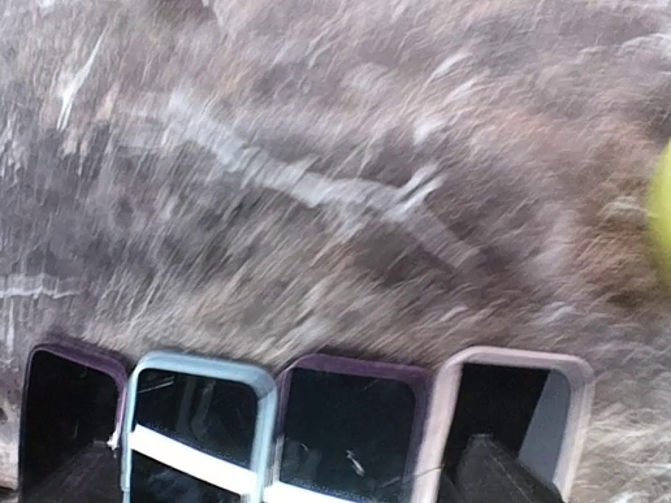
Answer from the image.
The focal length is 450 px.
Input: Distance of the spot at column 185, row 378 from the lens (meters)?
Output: 0.210
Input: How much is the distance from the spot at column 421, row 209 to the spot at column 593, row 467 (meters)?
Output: 0.175
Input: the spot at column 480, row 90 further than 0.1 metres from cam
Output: yes
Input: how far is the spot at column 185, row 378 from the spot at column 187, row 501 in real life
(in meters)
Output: 0.068
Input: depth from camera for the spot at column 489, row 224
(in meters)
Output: 0.227
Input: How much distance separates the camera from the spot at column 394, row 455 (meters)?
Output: 0.200
